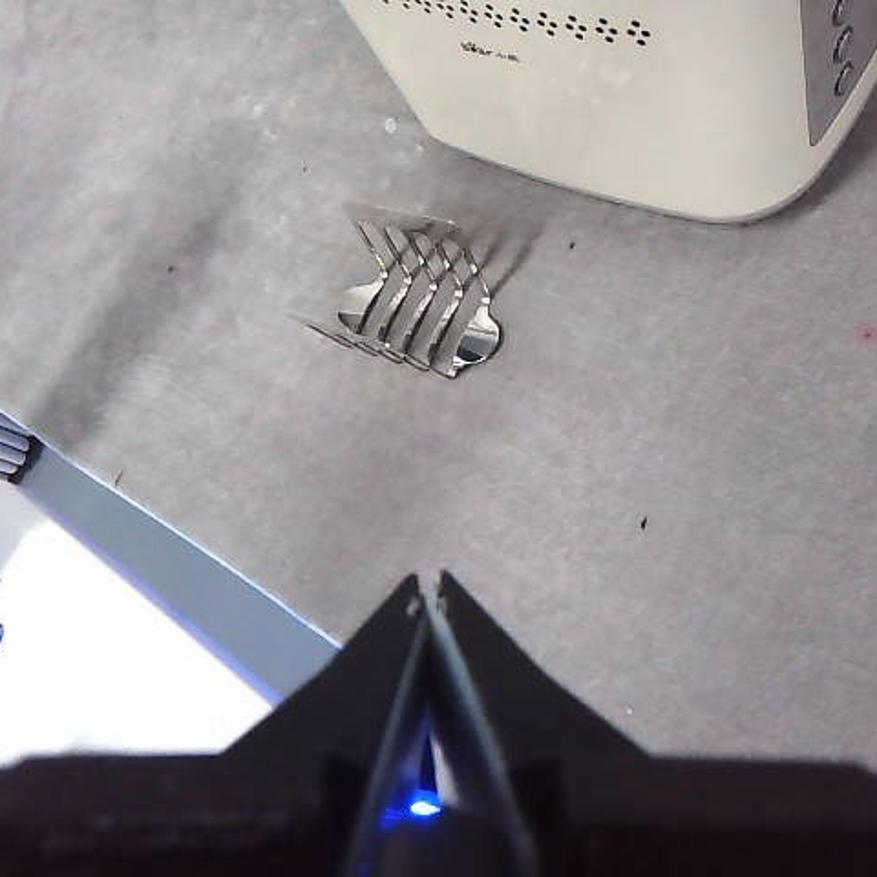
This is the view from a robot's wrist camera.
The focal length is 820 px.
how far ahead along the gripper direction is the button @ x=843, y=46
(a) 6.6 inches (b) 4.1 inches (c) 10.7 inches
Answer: (c)
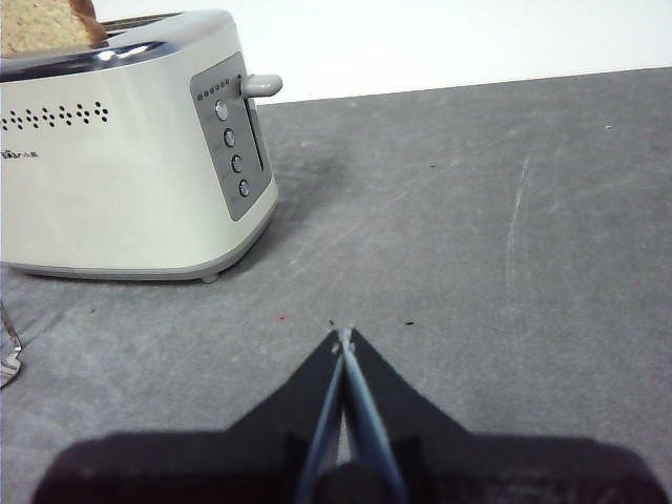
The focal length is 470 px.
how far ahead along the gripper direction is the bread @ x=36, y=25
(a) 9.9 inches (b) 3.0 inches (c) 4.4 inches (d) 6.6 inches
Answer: (a)
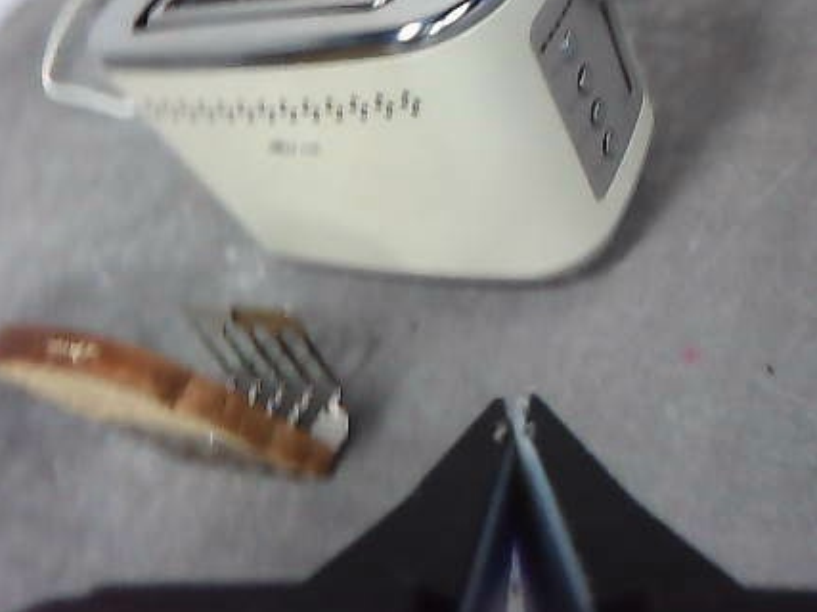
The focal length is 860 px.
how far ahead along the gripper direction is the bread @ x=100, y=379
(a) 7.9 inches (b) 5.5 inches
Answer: (a)
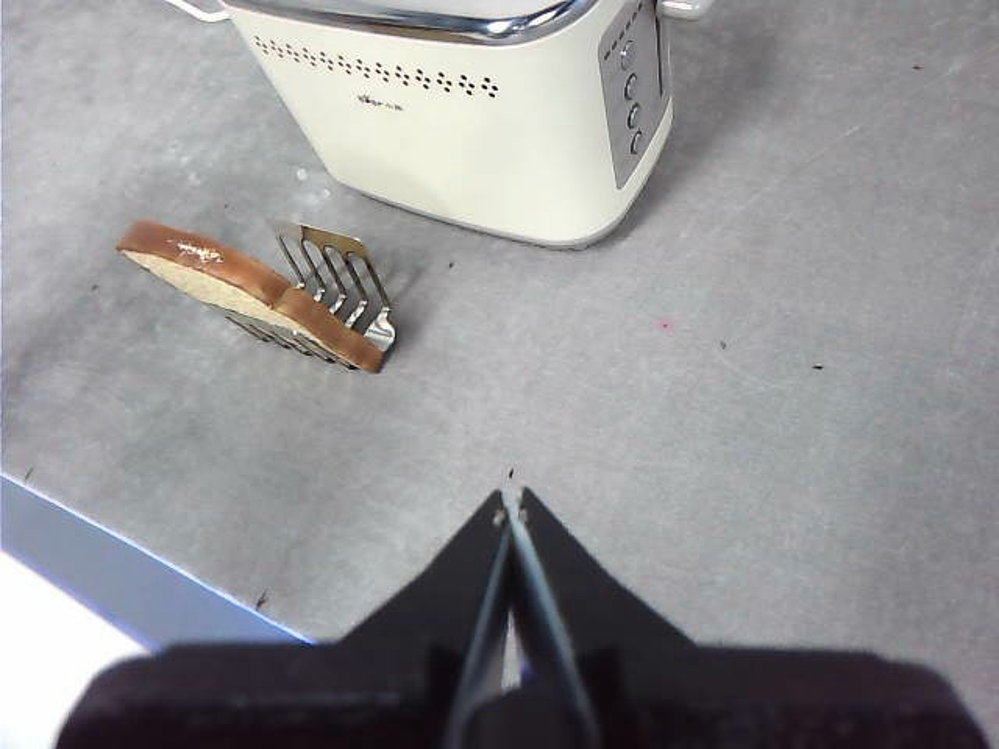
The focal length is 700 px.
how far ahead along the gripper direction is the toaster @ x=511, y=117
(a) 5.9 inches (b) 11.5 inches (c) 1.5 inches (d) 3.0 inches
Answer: (b)
